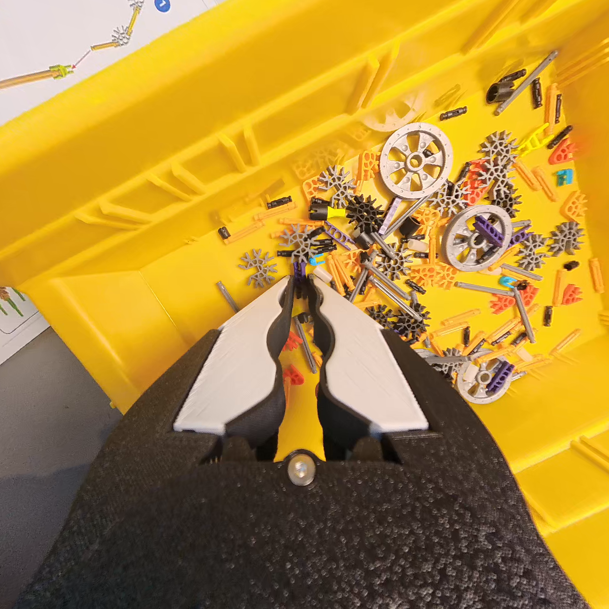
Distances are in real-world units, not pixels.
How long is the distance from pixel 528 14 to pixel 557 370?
19.4cm

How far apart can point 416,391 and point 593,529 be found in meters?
0.125

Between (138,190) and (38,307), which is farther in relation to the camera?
(38,307)

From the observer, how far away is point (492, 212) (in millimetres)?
142

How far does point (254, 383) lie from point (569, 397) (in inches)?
7.83

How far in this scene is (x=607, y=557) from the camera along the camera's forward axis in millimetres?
103

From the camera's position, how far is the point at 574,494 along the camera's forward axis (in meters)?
0.122

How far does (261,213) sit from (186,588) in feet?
0.460

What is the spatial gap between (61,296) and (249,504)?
0.362 feet

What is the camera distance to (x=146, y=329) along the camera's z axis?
13.3 centimetres

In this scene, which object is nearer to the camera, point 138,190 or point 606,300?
point 138,190

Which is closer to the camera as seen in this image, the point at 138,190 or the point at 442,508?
the point at 442,508

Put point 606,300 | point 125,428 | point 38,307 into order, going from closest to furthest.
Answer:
1. point 125,428
2. point 38,307
3. point 606,300

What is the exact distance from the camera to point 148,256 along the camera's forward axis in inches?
5.26

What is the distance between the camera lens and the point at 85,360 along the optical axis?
0.356 feet

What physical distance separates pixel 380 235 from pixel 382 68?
0.265 feet

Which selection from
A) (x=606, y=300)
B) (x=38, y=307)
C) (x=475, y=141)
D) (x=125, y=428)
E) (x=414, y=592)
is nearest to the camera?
(x=414, y=592)

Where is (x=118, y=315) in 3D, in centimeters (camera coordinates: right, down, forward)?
(-8.8, 0.5, 12.1)

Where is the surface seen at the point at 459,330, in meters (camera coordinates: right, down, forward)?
(0.103, 0.017, 0.170)

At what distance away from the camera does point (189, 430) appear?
6.2 centimetres

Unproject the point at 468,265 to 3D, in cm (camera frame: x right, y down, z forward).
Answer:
(9.9, -2.3, 15.4)

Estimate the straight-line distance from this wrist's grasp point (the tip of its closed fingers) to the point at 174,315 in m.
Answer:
0.081

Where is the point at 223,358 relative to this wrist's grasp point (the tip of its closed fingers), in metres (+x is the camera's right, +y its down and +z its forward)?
(-0.026, 0.032, -0.071)

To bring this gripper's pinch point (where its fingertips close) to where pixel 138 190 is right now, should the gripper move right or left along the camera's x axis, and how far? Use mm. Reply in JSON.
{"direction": "left", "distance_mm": 49}

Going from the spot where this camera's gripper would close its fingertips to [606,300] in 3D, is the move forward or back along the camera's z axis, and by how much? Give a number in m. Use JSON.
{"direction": "forward", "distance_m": 0.020}

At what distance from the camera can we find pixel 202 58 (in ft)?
0.157

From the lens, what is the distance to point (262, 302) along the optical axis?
11.0 centimetres
